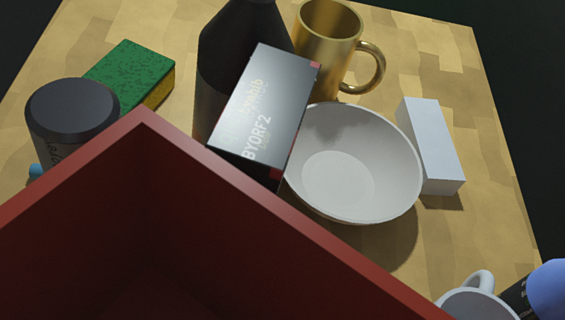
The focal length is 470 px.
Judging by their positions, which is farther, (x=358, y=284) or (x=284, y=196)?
(x=284, y=196)

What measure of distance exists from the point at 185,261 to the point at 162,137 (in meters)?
0.117

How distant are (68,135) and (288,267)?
5.64 inches

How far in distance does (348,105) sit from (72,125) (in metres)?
0.266

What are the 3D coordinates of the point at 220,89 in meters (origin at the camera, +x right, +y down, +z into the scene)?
(-0.043, -0.049, 0.330)

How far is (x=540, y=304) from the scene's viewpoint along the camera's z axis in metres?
0.308

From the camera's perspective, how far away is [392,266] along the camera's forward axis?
0.409 meters

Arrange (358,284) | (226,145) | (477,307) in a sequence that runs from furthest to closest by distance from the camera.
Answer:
(477,307)
(226,145)
(358,284)

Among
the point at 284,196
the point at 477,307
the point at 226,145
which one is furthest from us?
the point at 284,196

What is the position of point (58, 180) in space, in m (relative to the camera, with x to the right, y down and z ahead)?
(-0.098, 0.009, 0.206)

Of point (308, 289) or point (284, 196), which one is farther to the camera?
point (284, 196)

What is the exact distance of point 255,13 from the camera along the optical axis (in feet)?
0.990

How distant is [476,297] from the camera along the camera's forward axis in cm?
31.7

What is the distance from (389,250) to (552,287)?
0.140m

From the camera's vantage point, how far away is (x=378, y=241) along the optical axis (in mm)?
421

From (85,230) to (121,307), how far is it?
0.384ft

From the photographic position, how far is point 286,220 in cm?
21.7

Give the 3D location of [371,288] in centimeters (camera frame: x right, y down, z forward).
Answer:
(4.0, 5.7, 21.0)

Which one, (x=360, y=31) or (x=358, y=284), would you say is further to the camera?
(x=360, y=31)

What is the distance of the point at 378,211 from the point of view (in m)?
0.422

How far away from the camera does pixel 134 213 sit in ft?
0.948

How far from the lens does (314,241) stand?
0.699 feet

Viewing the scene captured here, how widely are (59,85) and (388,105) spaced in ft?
1.163
